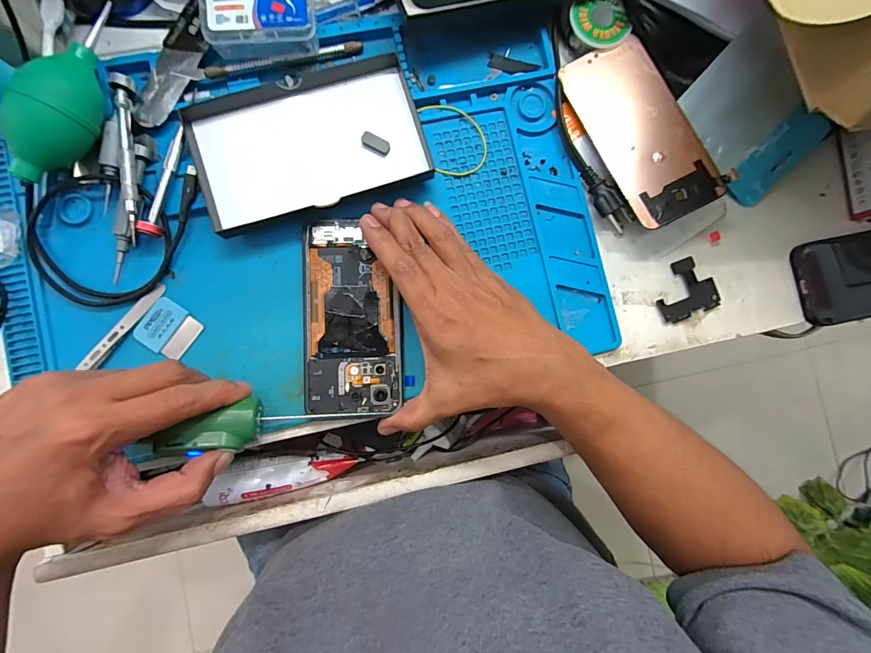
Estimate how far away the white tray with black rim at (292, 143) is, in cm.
31.0
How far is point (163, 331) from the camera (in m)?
0.30
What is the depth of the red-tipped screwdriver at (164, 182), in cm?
29.7
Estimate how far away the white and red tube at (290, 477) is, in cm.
35.5
